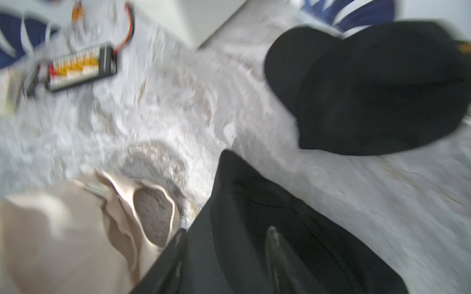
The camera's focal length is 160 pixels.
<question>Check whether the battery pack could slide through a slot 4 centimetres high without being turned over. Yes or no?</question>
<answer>Yes</answer>
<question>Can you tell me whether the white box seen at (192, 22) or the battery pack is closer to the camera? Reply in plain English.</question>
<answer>The nearer one is the white box.</answer>
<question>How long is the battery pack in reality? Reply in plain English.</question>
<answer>Maybe 13.6 centimetres.</answer>
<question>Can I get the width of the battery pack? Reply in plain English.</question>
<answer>It measures about 6.5 centimetres.</answer>
